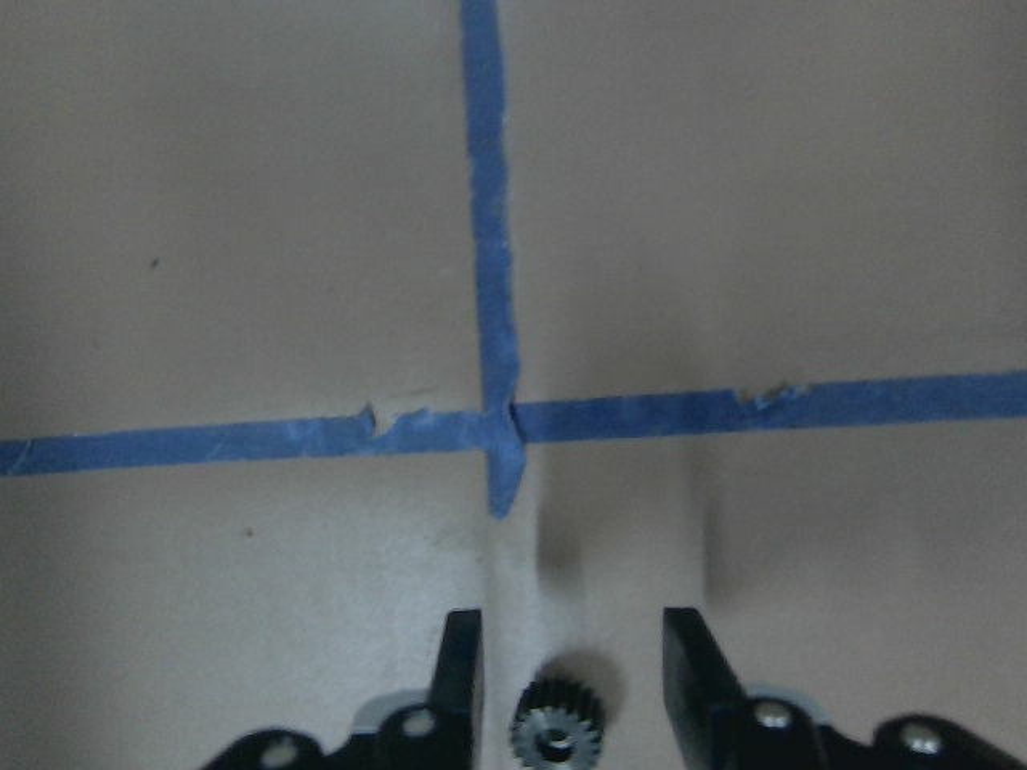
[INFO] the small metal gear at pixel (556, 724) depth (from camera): 0.176 metres.
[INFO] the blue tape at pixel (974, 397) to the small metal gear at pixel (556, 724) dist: 0.121 metres.
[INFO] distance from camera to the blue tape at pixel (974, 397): 0.162 metres.
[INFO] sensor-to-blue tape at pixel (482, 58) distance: 0.179 metres.
